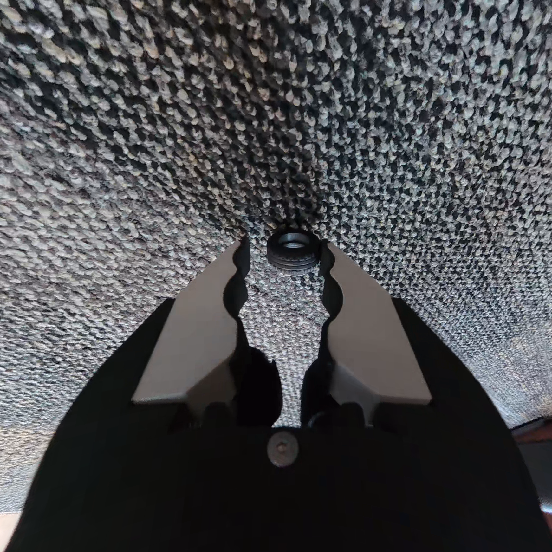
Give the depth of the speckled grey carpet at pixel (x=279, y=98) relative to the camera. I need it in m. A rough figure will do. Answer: 0.10 m.
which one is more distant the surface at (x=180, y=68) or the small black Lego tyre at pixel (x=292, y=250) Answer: The small black Lego tyre at pixel (x=292, y=250).
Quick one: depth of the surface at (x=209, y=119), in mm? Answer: 106 mm.
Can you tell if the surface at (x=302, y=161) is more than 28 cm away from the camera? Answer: Nope.
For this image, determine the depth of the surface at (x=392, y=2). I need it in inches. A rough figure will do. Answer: 3 in.
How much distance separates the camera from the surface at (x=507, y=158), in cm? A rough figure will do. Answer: 13 cm.
